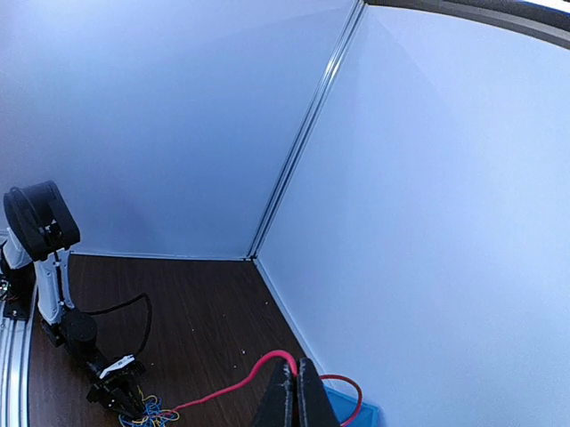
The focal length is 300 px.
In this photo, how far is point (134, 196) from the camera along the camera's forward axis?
0.79 m

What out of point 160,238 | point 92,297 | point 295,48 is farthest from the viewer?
point 160,238

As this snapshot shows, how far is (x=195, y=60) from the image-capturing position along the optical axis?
66.4cm

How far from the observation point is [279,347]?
0.78 metres

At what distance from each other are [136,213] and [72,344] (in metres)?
0.49

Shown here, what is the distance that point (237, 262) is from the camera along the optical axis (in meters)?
1.03

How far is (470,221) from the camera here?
49.3cm

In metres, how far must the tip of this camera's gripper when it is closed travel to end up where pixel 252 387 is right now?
0.66

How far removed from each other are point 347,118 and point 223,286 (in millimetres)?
616

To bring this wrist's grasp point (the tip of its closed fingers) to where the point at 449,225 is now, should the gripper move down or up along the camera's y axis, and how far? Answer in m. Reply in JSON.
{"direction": "up", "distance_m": 0.028}

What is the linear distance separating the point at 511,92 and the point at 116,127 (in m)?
0.88

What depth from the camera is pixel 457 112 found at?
1.707ft

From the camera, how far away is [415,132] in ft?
2.00

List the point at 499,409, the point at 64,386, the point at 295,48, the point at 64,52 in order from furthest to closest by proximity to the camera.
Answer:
the point at 295,48 → the point at 64,52 → the point at 64,386 → the point at 499,409

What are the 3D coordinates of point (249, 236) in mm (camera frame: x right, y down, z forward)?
(-143, 89, 1087)

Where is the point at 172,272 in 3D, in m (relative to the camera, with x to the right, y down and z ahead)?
(-0.354, 0.185, 0.856)

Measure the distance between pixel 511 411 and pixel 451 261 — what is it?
0.32 meters

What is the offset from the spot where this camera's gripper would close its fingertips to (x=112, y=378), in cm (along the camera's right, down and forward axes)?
(-30.8, 23.5, 31.4)

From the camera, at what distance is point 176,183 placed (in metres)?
0.84

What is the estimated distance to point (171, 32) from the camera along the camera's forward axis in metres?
0.59

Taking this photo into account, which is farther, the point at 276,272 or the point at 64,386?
the point at 276,272

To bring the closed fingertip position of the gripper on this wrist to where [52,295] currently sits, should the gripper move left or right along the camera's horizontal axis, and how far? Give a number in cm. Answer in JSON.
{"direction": "left", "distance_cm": 39.8}

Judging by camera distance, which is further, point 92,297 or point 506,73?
point 92,297

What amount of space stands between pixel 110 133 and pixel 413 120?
735 mm

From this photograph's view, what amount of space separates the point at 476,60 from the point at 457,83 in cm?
6.6

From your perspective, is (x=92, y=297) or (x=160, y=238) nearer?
(x=92, y=297)

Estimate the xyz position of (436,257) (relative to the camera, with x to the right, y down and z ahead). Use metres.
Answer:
(0.293, 0.091, 0.547)
